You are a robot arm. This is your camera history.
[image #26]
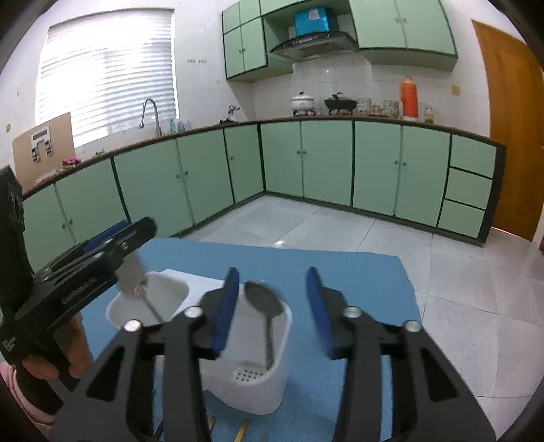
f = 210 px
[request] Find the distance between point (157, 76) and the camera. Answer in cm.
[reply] 137 centimetres
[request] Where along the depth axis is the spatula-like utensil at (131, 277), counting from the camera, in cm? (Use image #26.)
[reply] 15 centimetres
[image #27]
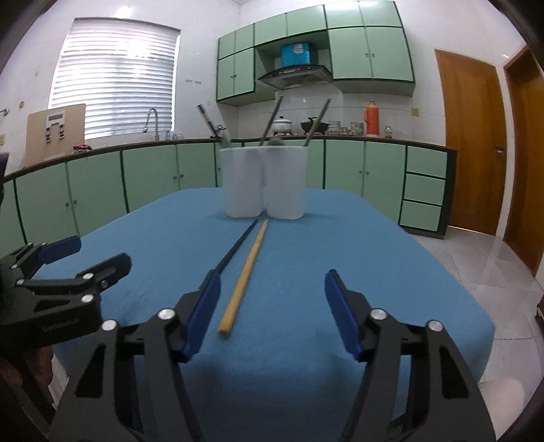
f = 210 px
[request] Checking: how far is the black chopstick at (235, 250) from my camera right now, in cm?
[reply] 24 centimetres
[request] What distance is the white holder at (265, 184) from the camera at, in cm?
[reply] 35 centimetres
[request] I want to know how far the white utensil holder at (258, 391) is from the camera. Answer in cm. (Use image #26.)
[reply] 9 centimetres
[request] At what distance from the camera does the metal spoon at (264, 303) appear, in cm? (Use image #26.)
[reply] 13 centimetres
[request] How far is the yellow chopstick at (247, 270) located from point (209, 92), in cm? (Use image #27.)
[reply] 272 centimetres
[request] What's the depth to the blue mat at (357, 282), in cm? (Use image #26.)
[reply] 30 centimetres
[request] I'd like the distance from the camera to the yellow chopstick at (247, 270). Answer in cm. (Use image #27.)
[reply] 19 centimetres
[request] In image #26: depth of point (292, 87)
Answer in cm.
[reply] 196 centimetres
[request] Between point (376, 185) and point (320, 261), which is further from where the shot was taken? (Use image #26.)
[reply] point (376, 185)
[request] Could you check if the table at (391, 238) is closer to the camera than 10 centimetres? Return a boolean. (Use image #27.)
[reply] false
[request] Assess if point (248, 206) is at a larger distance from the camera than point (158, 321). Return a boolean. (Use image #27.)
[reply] true
